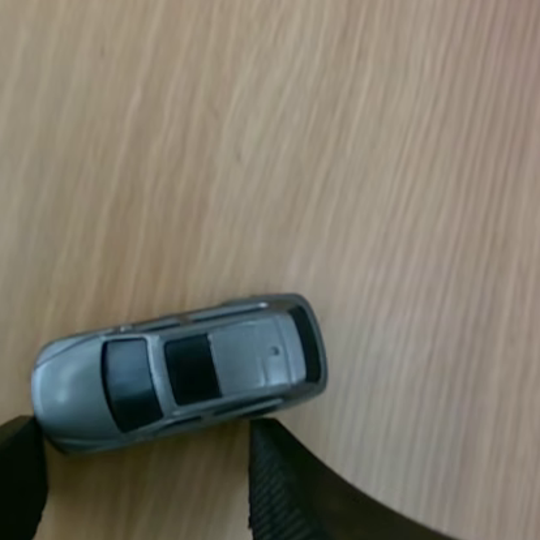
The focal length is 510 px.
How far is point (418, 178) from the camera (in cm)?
12.6
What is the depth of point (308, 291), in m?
0.124
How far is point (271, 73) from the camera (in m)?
0.122
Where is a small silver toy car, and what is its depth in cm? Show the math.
Pixel: (181, 371)
Opposite edges: (32, 405), (322, 342)
Size in pixels = √((322 - 32)² + (405 - 342)²) = 297 px
Real size ≈ 6.5 cm
Depth = focal length · real size / size in pixels = 510 · 6.5 / 297 = 11.2 cm
